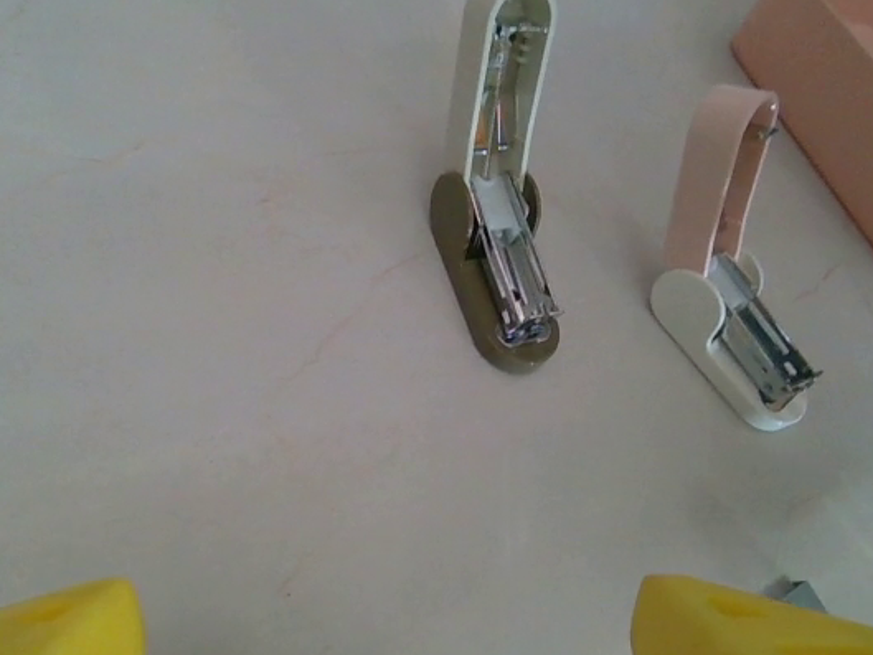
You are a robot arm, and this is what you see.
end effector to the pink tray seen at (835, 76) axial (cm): 22.7
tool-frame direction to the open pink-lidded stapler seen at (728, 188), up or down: up
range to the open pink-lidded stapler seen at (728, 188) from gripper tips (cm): 16.5
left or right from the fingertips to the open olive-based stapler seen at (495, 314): right
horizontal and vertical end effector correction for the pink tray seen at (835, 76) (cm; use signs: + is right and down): 18.8, -6.6
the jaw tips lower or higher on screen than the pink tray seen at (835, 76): lower
